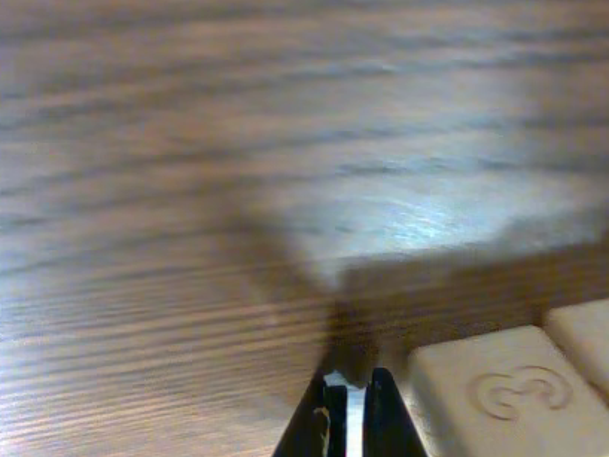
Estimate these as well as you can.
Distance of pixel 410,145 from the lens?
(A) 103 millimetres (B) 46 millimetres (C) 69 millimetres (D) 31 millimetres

C

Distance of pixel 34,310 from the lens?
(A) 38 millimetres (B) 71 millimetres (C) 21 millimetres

B

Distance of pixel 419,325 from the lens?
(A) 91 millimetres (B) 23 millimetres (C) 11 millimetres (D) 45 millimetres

A

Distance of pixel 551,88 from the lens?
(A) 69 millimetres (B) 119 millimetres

A

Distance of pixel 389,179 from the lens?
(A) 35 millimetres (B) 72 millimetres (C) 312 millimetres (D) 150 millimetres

B

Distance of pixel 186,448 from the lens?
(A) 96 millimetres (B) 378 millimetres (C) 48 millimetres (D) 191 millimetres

A

